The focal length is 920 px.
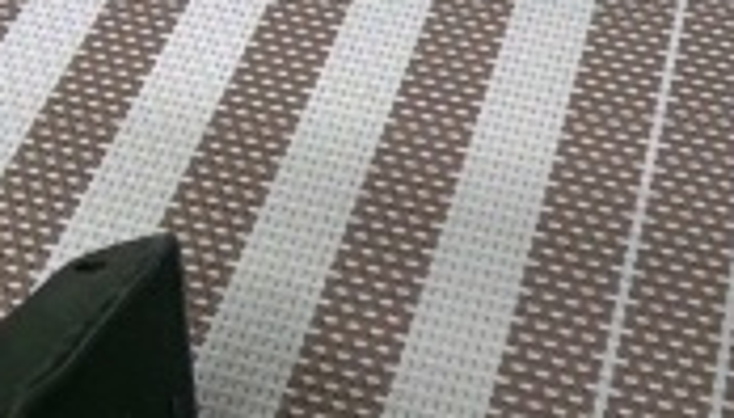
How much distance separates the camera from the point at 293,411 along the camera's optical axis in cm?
10.4

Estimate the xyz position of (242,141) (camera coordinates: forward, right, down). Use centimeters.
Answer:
(12.4, -1.6, -0.9)

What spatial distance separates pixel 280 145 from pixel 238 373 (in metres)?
0.03

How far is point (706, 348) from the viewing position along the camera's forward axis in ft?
0.34

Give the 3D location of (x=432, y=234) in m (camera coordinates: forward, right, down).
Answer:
(0.115, 0.008, 0.003)

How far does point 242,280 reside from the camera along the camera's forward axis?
4.47 inches

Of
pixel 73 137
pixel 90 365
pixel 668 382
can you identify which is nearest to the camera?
pixel 90 365

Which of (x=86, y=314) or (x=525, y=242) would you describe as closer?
(x=86, y=314)

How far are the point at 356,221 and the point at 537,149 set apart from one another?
0.085 feet

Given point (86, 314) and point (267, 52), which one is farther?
point (267, 52)

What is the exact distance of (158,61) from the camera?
0.433ft

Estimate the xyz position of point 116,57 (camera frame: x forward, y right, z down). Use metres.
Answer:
(0.133, -0.035, -0.021)

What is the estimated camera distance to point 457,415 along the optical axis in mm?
103

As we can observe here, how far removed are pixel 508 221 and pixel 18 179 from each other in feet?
0.21

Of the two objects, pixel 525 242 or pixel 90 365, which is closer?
pixel 90 365

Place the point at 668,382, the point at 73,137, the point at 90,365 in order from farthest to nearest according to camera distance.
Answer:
the point at 73,137 > the point at 668,382 > the point at 90,365

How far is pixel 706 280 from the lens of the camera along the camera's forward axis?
0.359ft

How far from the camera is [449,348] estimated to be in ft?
0.35

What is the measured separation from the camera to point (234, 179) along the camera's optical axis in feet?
0.40

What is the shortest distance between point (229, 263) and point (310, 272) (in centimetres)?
1.0

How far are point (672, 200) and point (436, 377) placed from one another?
39 mm

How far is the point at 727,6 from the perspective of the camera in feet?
0.43

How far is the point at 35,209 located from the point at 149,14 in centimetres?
3.4
